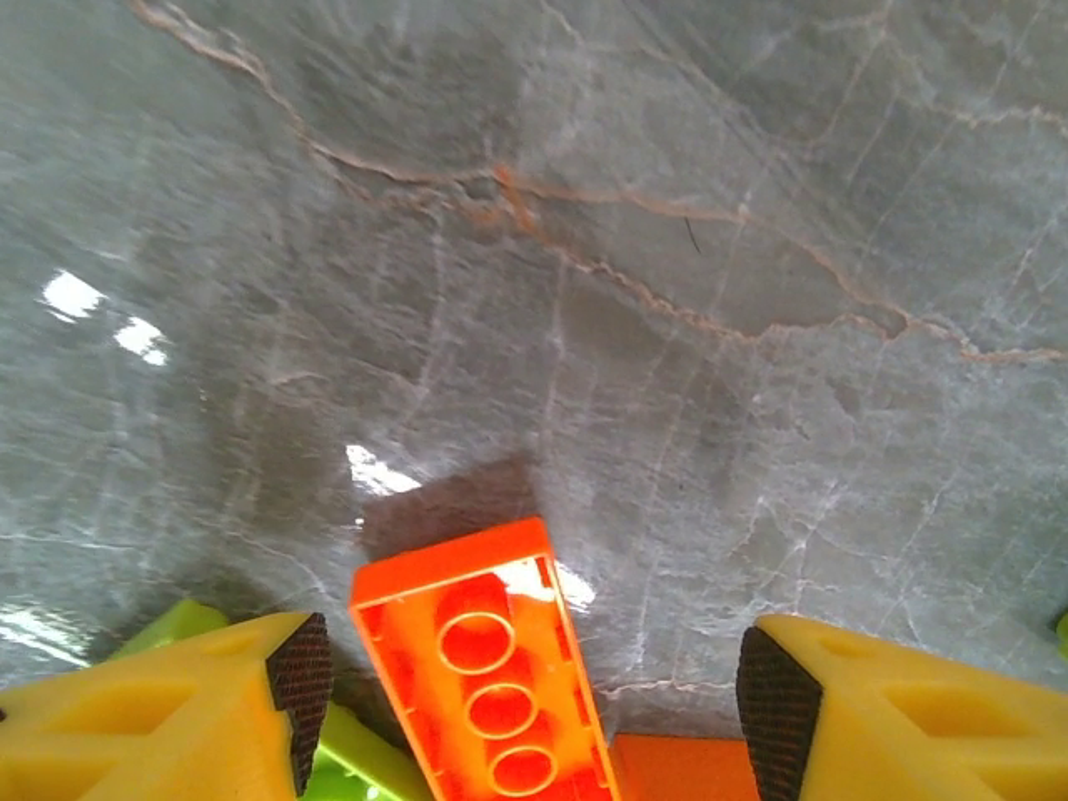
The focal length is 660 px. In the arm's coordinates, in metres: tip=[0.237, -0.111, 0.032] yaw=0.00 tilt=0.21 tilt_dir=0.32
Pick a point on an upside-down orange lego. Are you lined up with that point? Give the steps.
Upside-down orange lego: pixel (484, 668)
Spot straight below the gripper: (517, 583)
Offset right in the image ≈ -0.006 m
Offset up in the image ≈ -0.012 m
Image right, in the arm's axes = (cos(yaw), sin(yaw)) = (cos(0.00), sin(0.00)) = (1.000, 0.000)
Image up, in the arm's axes = (-sin(yaw), cos(yaw)) = (0.000, 1.000)
Move = offset right × image right + offset up × image up = -0.006 × (1.000, 0.000) + (-0.012) × (0.000, 1.000) = (-0.006, -0.012) m
Target = tip + move = (0.237, -0.111) + (-0.006, -0.012) = (0.231, -0.123) m
Distance to move = √((-0.006)² + (-0.012)²) = 0.013 m
Lined up (within 0.02 m)? 0.013 < 0.02, so yes
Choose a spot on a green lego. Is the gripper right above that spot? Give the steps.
Green lego: pixel (359, 755)
Spot straight below the gripper: (517, 583)
Offset right in the image ≈ -0.028 m
Offset up in the image ≈ -0.031 m
Image right, in the arm's axes = (cos(yaw), sin(yaw)) = (cos(0.00), sin(0.00)) = (1.000, 0.000)
Image up, in the arm's axes = (-sin(yaw), cos(yaw)) = (0.000, 1.000)
Move = offset right × image right + offset up × image up = -0.028 × (1.000, 0.000) + (-0.031) × (0.000, 1.000) = (-0.028, -0.031) m
Target = tip + move = (0.237, -0.111) + (-0.028, -0.031) = (0.209, -0.142) m
Distance to move = √((-0.028)² + (-0.031)²) = 0.042 m
Lined up (within 0.02 m)? 0.042 ≥ 0.02, so no
